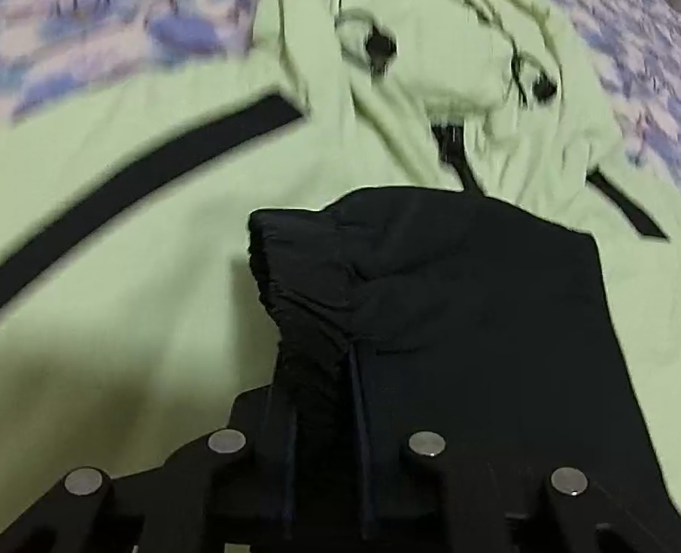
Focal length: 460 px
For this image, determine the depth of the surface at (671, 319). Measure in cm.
Approx. 22.9 cm.
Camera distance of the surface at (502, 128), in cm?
Approx. 23.9 cm.
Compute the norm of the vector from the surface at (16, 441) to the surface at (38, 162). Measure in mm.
Approx. 111 mm.
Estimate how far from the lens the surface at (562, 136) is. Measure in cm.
Approx. 24.7 cm.
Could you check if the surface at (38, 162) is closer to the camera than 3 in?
No.
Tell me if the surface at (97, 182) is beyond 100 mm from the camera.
Yes.
